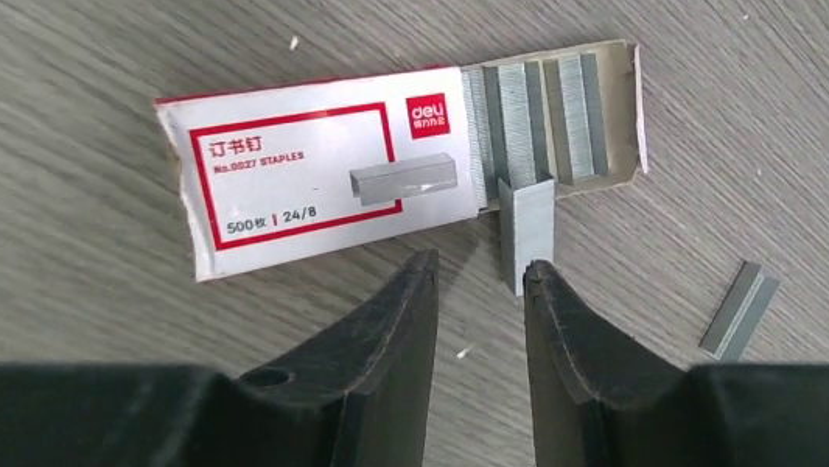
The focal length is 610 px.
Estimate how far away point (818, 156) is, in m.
0.226
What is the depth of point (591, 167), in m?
0.179
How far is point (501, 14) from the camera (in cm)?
16.4
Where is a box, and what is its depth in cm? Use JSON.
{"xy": [304, 170], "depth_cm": 13.7}
